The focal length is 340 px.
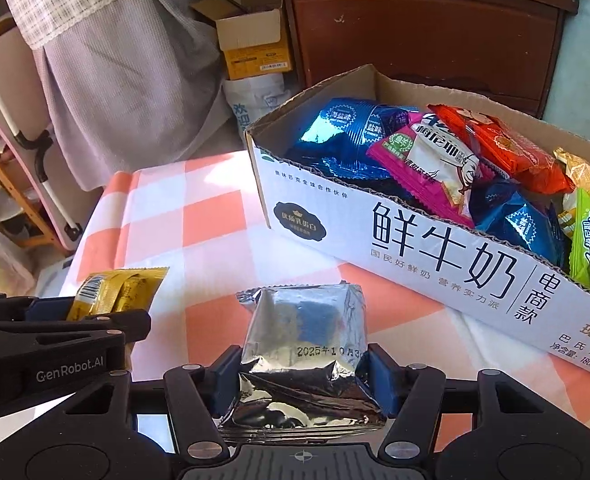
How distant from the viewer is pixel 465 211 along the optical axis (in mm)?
159

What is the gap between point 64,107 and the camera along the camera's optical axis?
511 mm

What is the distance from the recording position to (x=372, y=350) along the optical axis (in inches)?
4.67

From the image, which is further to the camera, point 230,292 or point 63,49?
point 63,49

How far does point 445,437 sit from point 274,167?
18.2cm

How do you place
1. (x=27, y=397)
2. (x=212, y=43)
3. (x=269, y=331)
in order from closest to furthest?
(x=27, y=397) < (x=269, y=331) < (x=212, y=43)

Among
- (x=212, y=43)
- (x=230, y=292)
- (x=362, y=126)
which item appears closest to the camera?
(x=362, y=126)

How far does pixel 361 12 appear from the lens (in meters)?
0.40

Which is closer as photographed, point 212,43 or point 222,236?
point 222,236

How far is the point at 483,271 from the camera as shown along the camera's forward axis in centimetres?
15.3

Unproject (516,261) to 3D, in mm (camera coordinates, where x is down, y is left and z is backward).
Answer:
(8, -104, -135)

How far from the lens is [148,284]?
0.19 m

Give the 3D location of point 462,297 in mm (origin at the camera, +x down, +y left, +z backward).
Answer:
(32, -97, -176)

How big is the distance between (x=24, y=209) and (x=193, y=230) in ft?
2.21

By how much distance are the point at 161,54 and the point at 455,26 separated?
0.48 metres

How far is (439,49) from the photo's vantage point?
42.7 cm

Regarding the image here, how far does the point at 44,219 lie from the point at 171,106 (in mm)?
452

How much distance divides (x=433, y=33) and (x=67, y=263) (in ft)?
3.02

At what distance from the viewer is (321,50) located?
457 mm

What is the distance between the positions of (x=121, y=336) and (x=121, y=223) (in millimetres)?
213

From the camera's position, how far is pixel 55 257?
75.3 cm

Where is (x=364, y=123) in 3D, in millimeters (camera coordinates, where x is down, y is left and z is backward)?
(-72, -42, -196)

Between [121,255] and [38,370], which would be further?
[121,255]
